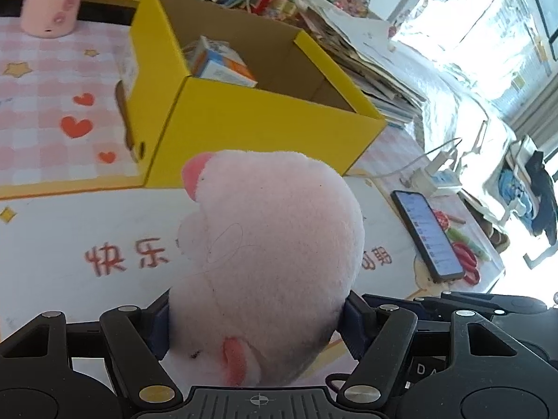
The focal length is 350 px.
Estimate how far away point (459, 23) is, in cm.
127.6
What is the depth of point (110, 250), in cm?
24.4
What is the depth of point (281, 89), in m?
0.502
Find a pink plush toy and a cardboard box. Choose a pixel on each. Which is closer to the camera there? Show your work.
Pink plush toy: at (274, 239), depth ≈ 11.4 cm
Cardboard box: at (305, 106), depth ≈ 28.8 cm
Depths: 11.4 < 28.8
Answer: pink plush toy
